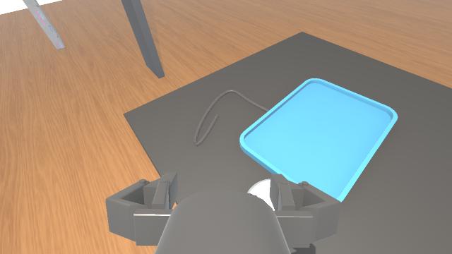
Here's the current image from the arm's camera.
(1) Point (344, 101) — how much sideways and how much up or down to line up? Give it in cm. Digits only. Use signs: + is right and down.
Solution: [+25.4, -4.0]
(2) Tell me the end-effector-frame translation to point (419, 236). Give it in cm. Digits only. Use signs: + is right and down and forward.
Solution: [+25.2, +11.2, +7.1]
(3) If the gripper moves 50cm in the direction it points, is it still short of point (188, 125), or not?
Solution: no
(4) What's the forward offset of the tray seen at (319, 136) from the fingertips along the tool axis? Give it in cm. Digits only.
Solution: 21.2
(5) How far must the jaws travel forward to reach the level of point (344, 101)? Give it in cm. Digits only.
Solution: 28.3
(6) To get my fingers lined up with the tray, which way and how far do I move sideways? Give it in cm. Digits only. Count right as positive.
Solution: +17.5
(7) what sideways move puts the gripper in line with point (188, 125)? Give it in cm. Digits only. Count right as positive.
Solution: -7.6
